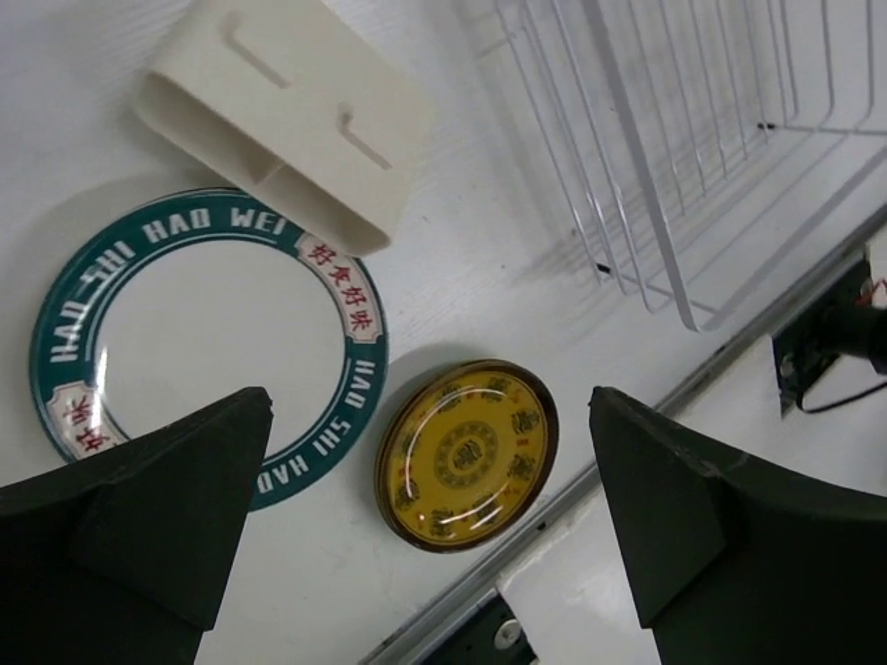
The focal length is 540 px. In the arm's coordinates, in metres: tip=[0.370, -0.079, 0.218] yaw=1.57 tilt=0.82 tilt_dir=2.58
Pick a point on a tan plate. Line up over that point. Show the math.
Tan plate: pixel (466, 453)
Where the gripper would land: (273, 307)
Offset right in the picture ~ 0.134 m
Offset up in the picture ~ -0.123 m
Picture right, in the arm's axes = (cos(yaw), sin(yaw)) = (cos(1.57), sin(1.57)) = (0.001, 1.000)
Picture up, in the arm's axes = (-sin(yaw), cos(yaw)) = (-1.000, 0.001)
Move = offset right * picture right + offset up * picture up = 0.134 * (0.001, 1.000) + (-0.123) * (-1.000, 0.001) = (0.123, 0.134) m
Target = tip + move = (0.370, -0.079) + (0.123, 0.134) = (0.493, 0.055) m
Distance to move = sqrt(0.123**2 + 0.134**2) = 0.182 m
Lined up to begin with (within 0.02 m)? 0.182 >= 0.02, so no
